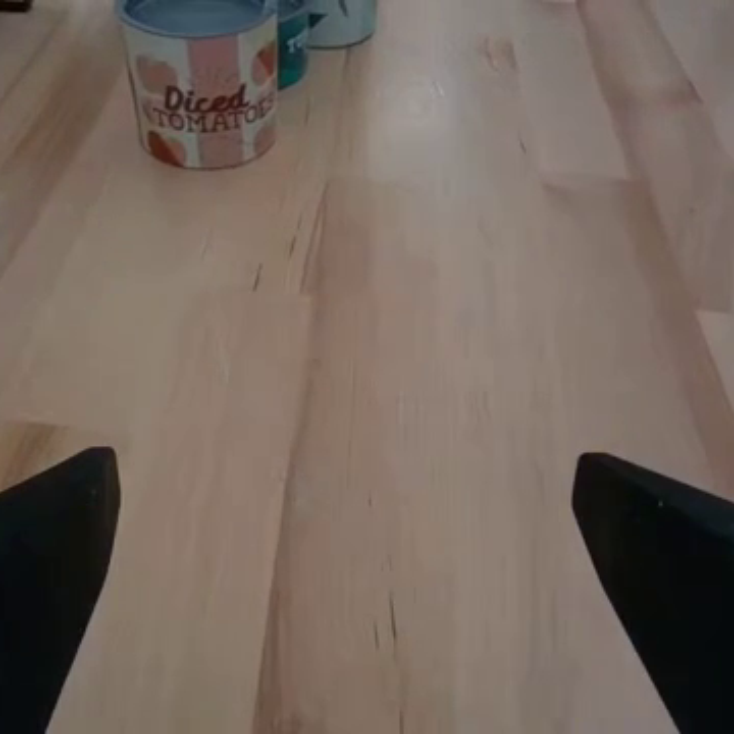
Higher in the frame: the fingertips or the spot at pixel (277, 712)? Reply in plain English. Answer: In the frame, the fingertips appear higher than the spot at pixel (277, 712).
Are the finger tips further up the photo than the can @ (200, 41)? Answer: No.
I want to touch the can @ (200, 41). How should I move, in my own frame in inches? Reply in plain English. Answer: To bring the fingertips to the can @ (200, 41), the gripper must move 1.9in left, 3.5in up and 7.0in forward.
